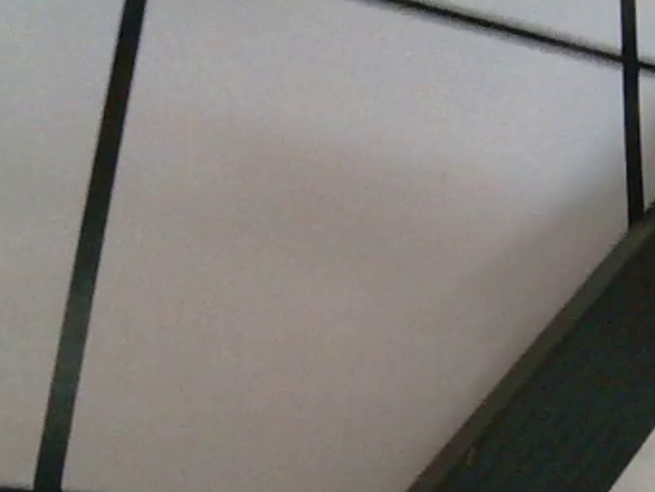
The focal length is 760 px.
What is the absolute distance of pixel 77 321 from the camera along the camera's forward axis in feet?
0.384

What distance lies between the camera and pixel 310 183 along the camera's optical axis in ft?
0.442

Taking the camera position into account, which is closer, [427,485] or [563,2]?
[427,485]

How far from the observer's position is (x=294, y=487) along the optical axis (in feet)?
0.379

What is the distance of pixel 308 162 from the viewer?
5.36 inches

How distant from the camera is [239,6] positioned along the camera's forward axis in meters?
0.144

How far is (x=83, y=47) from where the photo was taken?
13.4 centimetres

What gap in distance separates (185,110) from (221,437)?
5.6 centimetres

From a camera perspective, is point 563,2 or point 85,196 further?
point 563,2

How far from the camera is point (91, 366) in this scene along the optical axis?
115 mm

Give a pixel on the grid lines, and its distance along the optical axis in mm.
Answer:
(95,198), 125 mm

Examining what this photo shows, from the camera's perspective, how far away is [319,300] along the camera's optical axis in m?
0.127

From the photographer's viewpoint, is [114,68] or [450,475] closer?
[450,475]

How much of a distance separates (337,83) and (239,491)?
0.075 meters

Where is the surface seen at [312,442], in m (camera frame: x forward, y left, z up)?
(0.119, 0.002, -0.031)

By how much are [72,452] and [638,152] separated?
0.396 ft

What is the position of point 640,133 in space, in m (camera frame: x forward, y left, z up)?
(0.156, -0.064, 0.023)

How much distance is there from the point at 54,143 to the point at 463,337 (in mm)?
75
